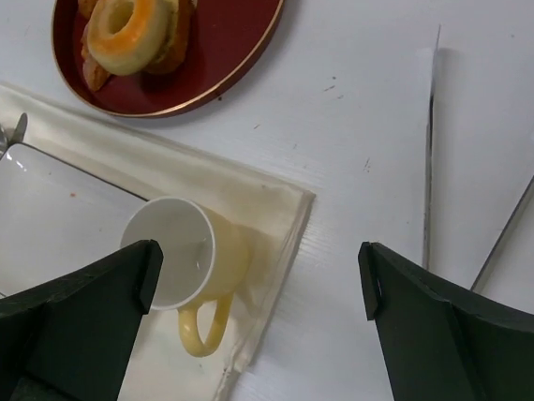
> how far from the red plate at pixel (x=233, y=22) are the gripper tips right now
13.1 inches
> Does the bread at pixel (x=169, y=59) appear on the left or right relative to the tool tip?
left
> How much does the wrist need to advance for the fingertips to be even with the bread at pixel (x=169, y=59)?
11.4 inches
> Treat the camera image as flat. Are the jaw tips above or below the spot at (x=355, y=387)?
above
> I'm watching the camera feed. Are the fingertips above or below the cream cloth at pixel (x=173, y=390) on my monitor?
above
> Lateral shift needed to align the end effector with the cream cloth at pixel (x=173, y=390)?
3.3 inches to the left
